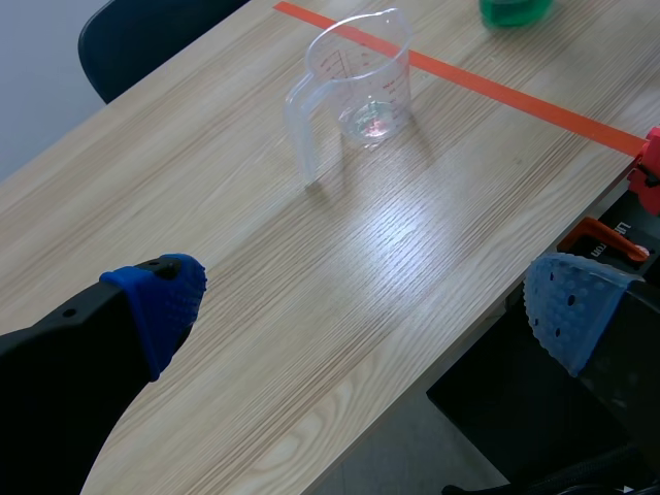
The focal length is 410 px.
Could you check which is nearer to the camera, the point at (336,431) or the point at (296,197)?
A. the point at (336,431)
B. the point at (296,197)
A. the point at (336,431)
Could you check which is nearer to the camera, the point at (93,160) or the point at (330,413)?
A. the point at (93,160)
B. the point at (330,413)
B. the point at (330,413)
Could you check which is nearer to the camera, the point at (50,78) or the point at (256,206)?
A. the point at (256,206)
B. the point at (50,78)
A. the point at (256,206)
